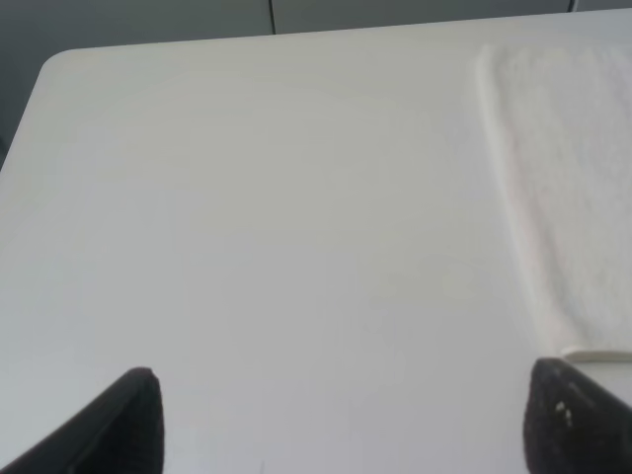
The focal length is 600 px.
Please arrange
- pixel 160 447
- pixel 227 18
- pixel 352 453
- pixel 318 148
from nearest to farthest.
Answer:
pixel 160 447 < pixel 352 453 < pixel 318 148 < pixel 227 18

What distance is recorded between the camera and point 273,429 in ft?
1.240

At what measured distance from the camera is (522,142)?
0.521 meters

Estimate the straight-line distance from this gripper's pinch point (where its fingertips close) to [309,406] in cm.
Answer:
27.4

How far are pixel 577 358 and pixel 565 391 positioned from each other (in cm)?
32.4

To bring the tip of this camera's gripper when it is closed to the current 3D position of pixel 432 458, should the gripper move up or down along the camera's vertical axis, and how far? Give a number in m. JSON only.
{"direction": "down", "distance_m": 0.101}

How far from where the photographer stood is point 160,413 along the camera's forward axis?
121 mm

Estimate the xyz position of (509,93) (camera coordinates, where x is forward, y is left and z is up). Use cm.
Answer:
(56.9, -17.7, 13.9)

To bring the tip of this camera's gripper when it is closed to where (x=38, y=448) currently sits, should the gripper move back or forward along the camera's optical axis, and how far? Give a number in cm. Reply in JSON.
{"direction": "back", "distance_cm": 3.5}

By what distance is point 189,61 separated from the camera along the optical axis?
62.9 centimetres

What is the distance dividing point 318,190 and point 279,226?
1.98 inches

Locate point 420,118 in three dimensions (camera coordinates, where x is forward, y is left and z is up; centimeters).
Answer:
(55.9, -9.2, 11.3)

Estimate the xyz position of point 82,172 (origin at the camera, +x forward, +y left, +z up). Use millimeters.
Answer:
(531, 210, 60)

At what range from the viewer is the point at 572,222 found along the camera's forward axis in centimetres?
45.5

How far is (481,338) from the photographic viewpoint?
0.412m

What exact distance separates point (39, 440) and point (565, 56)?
56.6 cm

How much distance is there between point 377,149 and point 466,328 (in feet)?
0.632

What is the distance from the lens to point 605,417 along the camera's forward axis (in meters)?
0.095

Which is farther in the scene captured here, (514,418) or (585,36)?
(585,36)

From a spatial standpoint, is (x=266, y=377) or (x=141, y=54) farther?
(x=141, y=54)

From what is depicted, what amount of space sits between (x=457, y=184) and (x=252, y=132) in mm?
193

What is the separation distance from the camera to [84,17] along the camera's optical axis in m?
0.734

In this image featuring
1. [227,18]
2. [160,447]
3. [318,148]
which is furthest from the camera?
[227,18]

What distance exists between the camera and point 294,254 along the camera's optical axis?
0.465 metres

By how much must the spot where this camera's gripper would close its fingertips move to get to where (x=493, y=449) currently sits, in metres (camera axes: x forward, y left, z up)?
(0.240, -0.100, -0.096)

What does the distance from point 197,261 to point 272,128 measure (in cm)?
16.1
